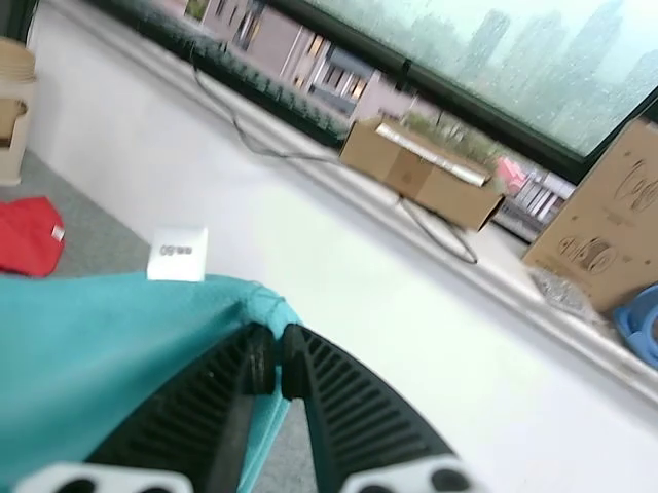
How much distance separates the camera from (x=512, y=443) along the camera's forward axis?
580 millimetres

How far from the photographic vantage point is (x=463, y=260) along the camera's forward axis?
51.5 cm

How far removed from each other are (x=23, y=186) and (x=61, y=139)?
10.3 cm

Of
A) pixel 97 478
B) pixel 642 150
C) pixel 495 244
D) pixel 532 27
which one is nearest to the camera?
pixel 97 478

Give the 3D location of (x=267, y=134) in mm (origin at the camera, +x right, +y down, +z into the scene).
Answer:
(-68, -133, 581)

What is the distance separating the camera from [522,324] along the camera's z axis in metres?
0.54

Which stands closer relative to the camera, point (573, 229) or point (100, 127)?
point (573, 229)

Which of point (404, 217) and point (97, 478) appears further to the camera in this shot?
point (404, 217)

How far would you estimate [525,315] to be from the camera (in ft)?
1.70

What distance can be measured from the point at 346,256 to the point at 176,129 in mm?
290

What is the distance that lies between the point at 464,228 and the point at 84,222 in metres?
0.51

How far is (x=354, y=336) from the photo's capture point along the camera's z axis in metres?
0.62

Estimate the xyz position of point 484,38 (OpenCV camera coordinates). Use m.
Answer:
(0.233, -0.291, 0.673)

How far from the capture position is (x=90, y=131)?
0.68m

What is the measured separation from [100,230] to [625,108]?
0.75m

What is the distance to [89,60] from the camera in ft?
2.11

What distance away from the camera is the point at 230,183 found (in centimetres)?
63.4

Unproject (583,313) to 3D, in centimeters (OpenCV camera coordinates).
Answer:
(28.2, 7.9, 50.6)

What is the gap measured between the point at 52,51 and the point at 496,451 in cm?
80.2

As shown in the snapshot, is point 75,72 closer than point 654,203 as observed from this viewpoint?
No

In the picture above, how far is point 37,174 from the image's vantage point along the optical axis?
67.6 centimetres

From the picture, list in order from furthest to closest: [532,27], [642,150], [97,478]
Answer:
[532,27]
[642,150]
[97,478]

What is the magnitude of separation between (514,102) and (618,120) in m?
0.14
